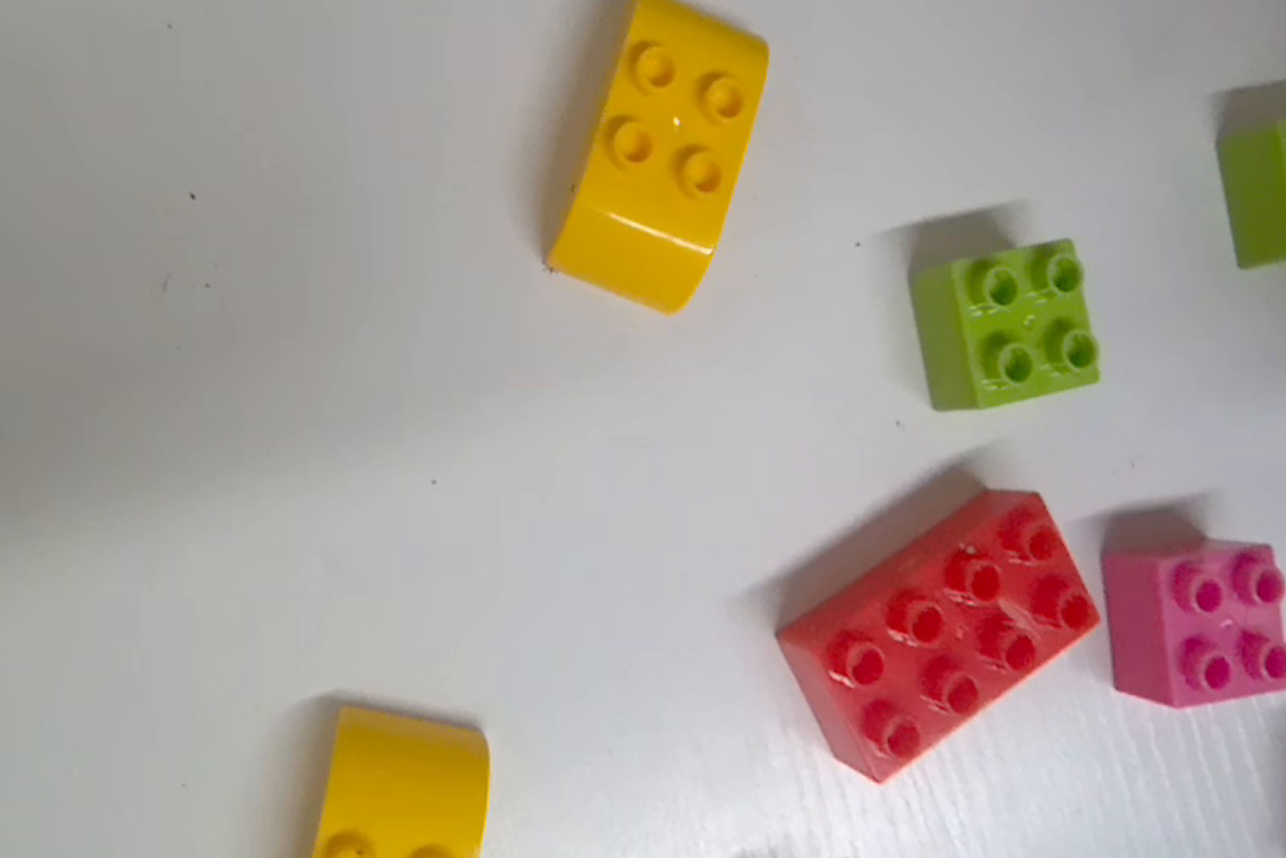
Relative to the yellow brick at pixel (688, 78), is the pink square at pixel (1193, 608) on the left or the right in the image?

Right.

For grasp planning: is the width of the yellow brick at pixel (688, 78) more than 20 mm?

Yes.

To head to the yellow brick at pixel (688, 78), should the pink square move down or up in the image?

Up.

